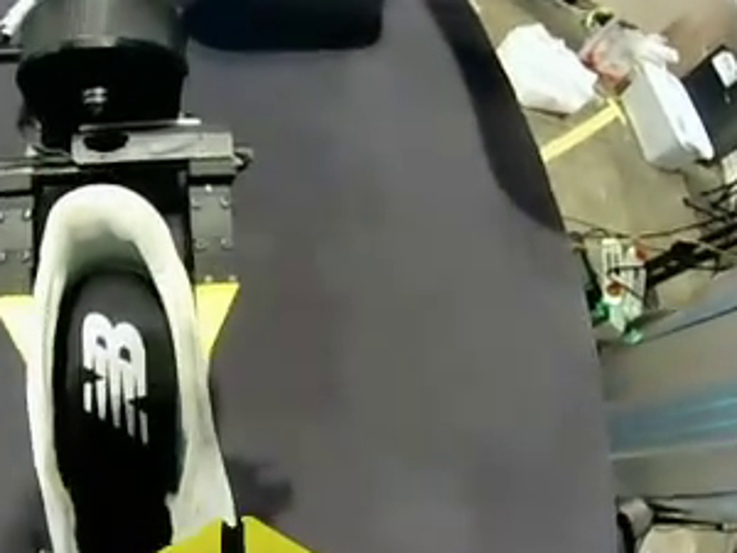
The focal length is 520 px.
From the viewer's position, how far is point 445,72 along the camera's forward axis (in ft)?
1.423

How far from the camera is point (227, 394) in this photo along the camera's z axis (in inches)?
10.53

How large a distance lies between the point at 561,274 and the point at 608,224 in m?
1.495

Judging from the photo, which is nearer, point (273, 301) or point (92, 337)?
point (92, 337)

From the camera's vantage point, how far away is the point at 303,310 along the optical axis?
30.2 centimetres

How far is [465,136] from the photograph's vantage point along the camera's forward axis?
0.411 meters

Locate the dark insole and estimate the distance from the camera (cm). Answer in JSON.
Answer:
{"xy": [119, 396], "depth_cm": 20.8}

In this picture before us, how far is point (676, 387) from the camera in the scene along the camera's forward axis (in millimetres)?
588

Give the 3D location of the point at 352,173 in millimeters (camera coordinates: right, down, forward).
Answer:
(-9, -70, 352)

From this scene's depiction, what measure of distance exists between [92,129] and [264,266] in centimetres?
13.1

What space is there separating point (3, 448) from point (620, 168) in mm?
2134

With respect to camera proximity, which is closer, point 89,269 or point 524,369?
point 89,269

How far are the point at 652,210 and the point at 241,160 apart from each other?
2.073 m

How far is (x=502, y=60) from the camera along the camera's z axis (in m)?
1.717

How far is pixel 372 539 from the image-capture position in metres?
0.271

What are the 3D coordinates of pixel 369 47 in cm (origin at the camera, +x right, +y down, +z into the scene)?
(1.0, -19.1, 40.9)

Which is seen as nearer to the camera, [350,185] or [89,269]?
[89,269]

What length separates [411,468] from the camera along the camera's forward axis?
11.64 inches
